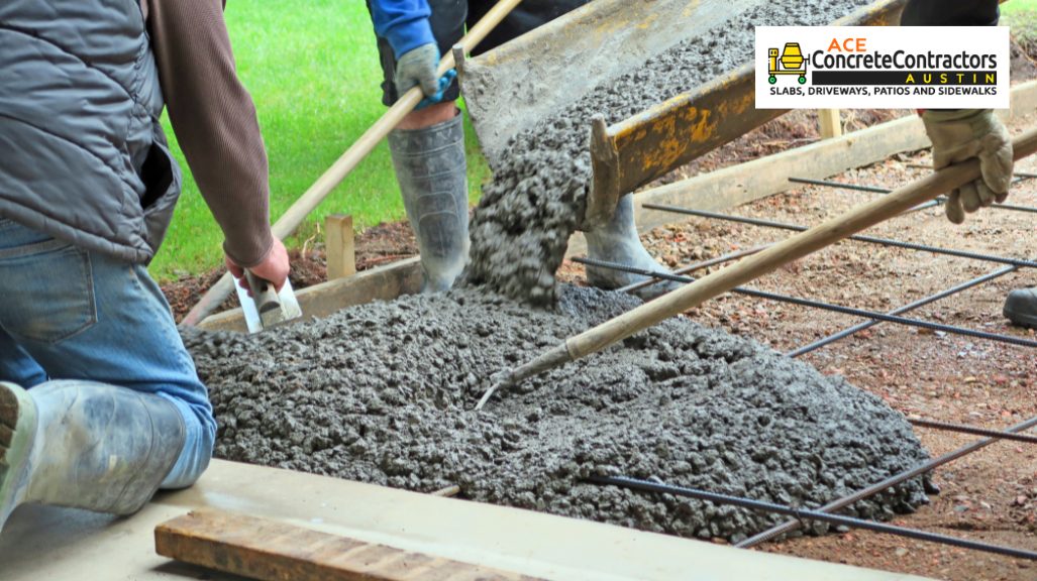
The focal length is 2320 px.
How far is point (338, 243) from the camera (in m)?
7.454
